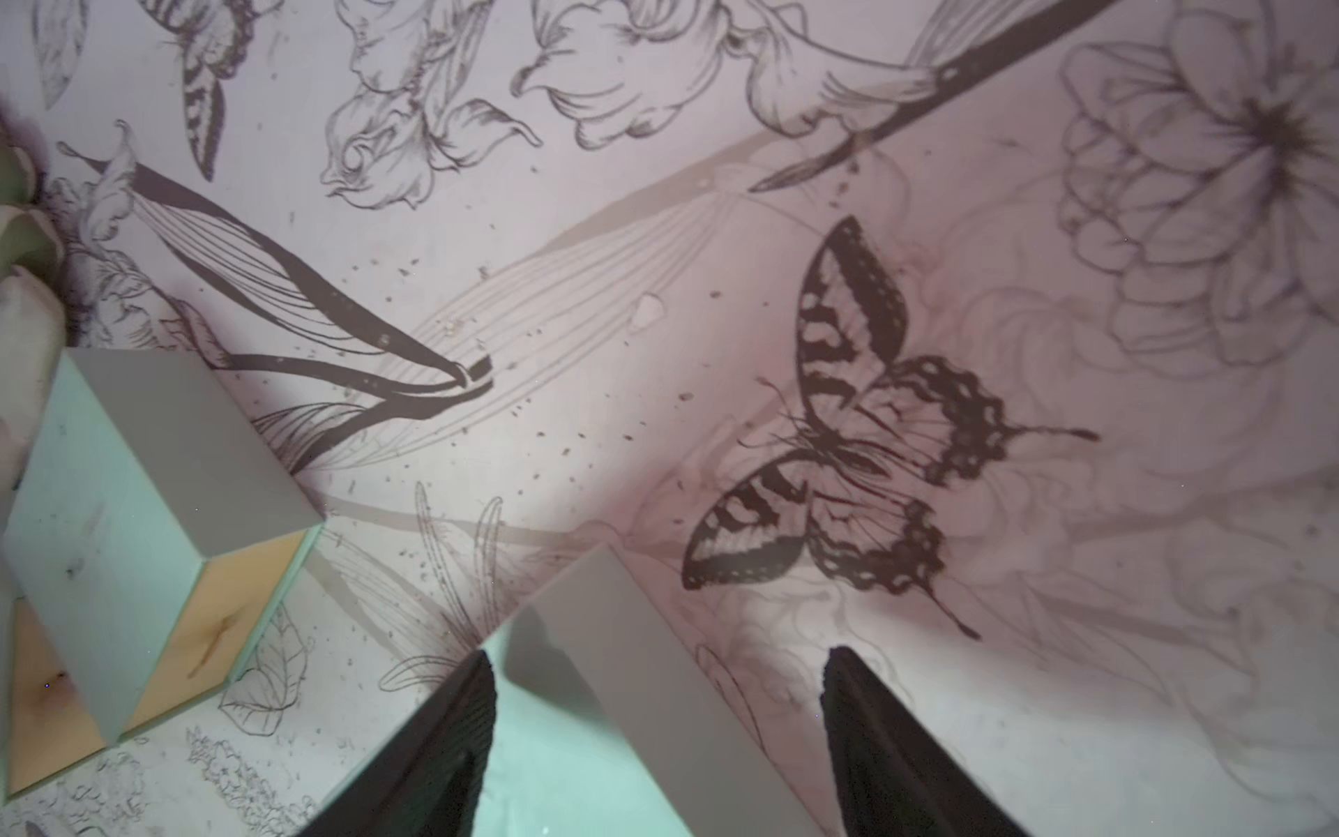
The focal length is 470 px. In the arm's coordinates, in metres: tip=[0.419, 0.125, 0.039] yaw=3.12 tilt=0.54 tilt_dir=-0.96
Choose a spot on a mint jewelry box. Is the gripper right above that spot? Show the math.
Mint jewelry box: pixel (160, 533)
Going straight down, the gripper lands at: (699, 613)
Error right in the picture ≈ -0.155 m
Error up in the picture ≈ 0.013 m
Picture right, in the arm's axes = (cos(yaw), sin(yaw)) = (cos(3.12), sin(3.12)) = (-1.000, 0.022)
Picture up, in the arm's axes = (-sin(yaw), cos(yaw)) = (-0.022, -1.000)
Move = error right × picture right + error up × picture up = -0.155 × (-1.000, 0.022) + 0.013 × (-0.022, -1.000) = (0.155, -0.016) m
Target = tip + move = (0.419, 0.125) + (0.155, -0.016) = (0.574, 0.109) m
Length of the move = √(0.155² + (-0.016)²) = 0.156 m
Lined up (within 0.02 m)? 0.156 ≥ 0.02, so no
